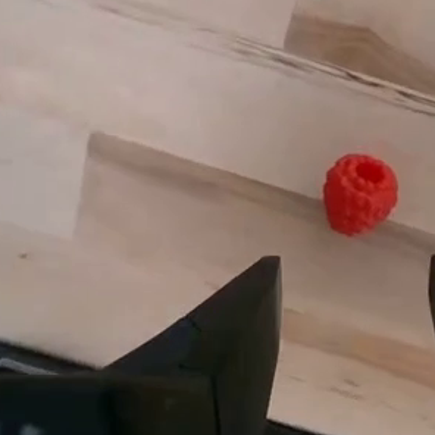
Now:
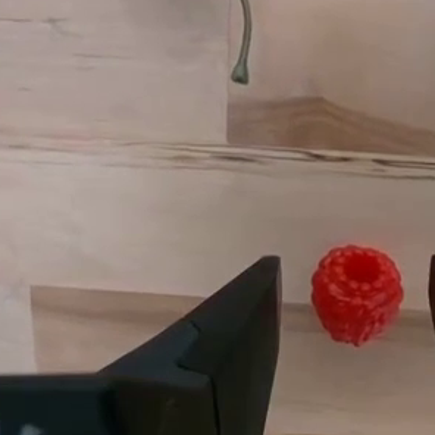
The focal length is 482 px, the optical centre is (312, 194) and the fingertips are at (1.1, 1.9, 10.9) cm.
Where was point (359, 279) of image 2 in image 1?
[367, 178]
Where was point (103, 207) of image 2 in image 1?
[168, 78]
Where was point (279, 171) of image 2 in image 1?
[320, 81]
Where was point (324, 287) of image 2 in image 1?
[336, 179]
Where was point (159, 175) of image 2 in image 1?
[220, 62]
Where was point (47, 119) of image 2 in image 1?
out of view
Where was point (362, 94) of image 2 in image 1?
[403, 34]
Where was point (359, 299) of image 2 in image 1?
[364, 192]
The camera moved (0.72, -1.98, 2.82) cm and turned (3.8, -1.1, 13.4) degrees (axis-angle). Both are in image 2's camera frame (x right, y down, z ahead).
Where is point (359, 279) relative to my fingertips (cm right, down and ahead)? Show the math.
In image 1: (367, 178)
Lens distortion: small
Without the rotation = (367, 178) rotated by (-3.8, 1.1, -13.4) degrees = (375, 196)
Parallax in y = 196 - 279 = -83 px
Pixels from centre = 196 - 194 = 2 px
Depth = (focal length · move down - pixels from centre · move ahead) / parallax = (482 · (-1.98) - 2 · 2.82) / (-83) = (-954.36 - 5.64) / (-83) = -960 / (-83) = 11.6 cm
Right of the camera = (x - centre x) · depth / focal length = (359 - 312) · 11.6 / 482 = 1.1 cm
Down from the camera = (y - centre y) · depth / focal length = (279 - 194) · 11.6 / 482 = 2.0 cm
Offset = (right, down, depth) - fingertips = (1.1, 2.0, 11.6) - (1.1, 1.9, 10.9) = (0.0, 0.1, 0.7) cm
Between the fingers? maybe
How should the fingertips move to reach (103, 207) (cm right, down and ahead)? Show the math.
In image 1: (168, 78)
Lens distortion: small
Without the rotation = (168, 78) rotated by (-3.8, 1.1, -13.4) degrees = (161, 146)
Parallax in y = 146 - 207 = -61 px
Pixels from centre = 146 - 194 = -48 px
Depth = (focal length · move down - pixels from centre · move ahead) / parallax = (482 · (-1.98) - (-48) · 2.82) / (-61) = (-954.36 - (-135.36)) / (-61) = -819 / (-61) = 13.4 cm
Right of the camera = (x - centre x) · depth / focal length = (103 - 312) · 13.4 / 482 = -5.8 cm
Down from the camera = (y - centre y) · depth / focal length = (207 - 194) · 13.4 / 482 = 0.4 cm
Offset = (right, down, depth) - fingertips = (-5.8, 0.4, 13.4) - (1.1, 1.9, 10.9) = (-6.9, -1.5, 2.5) cm
Between the fingers? no
